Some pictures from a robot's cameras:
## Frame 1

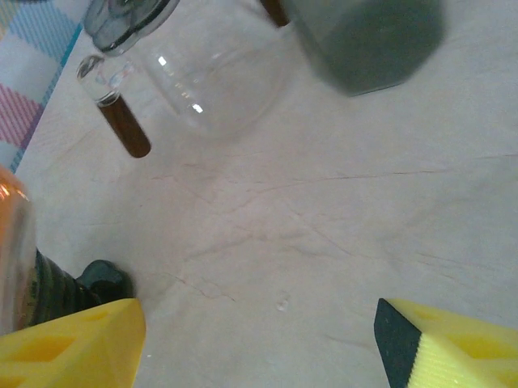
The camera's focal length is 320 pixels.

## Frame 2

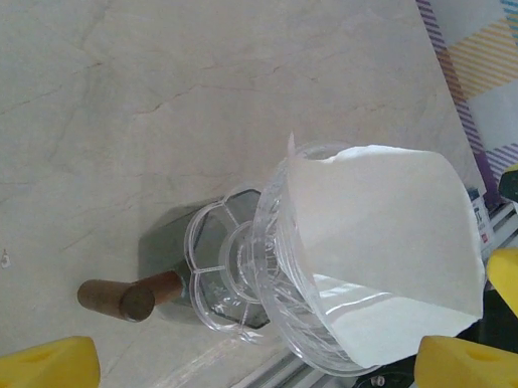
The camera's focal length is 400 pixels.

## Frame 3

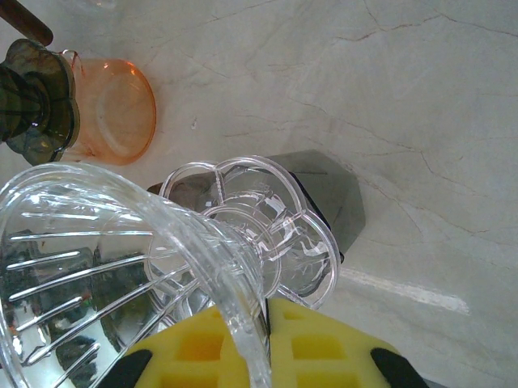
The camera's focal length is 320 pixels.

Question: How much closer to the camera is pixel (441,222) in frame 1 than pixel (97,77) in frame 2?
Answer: 5.2 inches.

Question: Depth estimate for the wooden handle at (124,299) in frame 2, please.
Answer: 7.7 inches.

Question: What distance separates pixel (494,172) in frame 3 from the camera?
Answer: 7.8 inches.

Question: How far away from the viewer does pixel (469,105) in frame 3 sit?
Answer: 7.8 inches.

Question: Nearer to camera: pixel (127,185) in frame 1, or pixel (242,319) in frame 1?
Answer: Pixel (242,319) in frame 1.

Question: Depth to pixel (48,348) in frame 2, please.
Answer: 3.2 inches.

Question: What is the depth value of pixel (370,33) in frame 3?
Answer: 8.6 inches.

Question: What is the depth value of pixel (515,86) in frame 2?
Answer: 22.7 inches.

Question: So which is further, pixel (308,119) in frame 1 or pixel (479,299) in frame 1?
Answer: Pixel (308,119) in frame 1.

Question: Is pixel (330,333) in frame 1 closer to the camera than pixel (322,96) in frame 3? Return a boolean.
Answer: True

